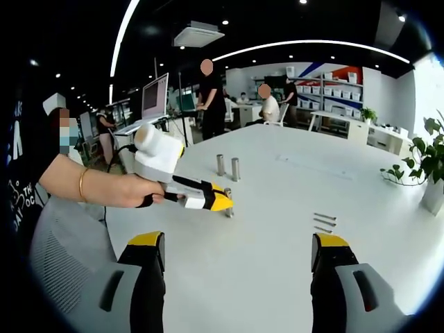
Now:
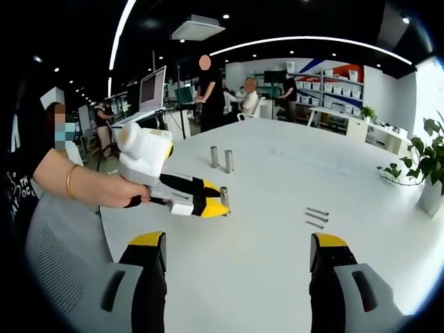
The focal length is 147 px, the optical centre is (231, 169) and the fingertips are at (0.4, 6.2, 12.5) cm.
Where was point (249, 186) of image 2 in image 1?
[256, 193]
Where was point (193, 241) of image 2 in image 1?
[198, 244]
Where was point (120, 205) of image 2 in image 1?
[133, 205]
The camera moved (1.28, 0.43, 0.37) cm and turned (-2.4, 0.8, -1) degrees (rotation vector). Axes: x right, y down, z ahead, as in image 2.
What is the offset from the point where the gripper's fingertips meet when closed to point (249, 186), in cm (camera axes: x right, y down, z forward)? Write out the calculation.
Match in image 1: (256, 193)
Lens distortion: small
With the camera's turn undone = (256, 193) rotated by (2.4, -0.8, 1) degrees = (253, 187)
Parallax in x = 253 - 249 = 4 px, too small to triangulate
Depth by eye: about 35.8 cm
Right of the camera = (x - centre x) * depth / focal length = (249 - 231) * 35.8 / 147 = 4.4 cm
Down from the camera = (y - centre y) * depth / focal length = (186 - 169) * 35.8 / 147 = 4.1 cm
From the fingertips = (right, down, depth) - fingertips = (4.4, 4.1, 35.8) - (0.4, 6.2, 12.5) = (4.0, -2.1, 23.3) cm
Is that point where the fingertips would close? no
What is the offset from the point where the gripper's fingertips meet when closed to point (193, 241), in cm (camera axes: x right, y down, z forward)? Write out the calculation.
Match in image 1: (198, 244)
Lens distortion: too large to triangulate
Depth by eye: about 22.5 cm
Right of the camera: about -6.5 cm
Down from the camera: about 12.2 cm
From the fingertips = (right, down, depth) - fingertips = (-6.5, 12.2, 22.5) - (0.4, 6.2, 12.5) = (-6.9, 6.0, 10.0) cm
Is that point where the fingertips would close? no
